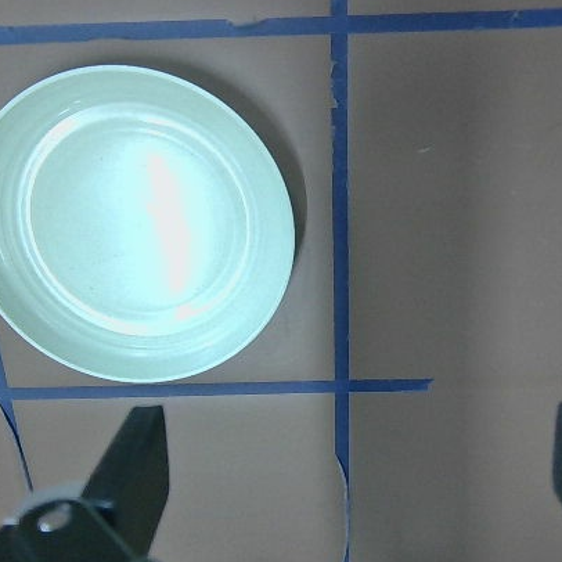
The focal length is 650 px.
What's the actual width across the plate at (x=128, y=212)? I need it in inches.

7.7 inches

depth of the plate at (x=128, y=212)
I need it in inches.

15.7 inches

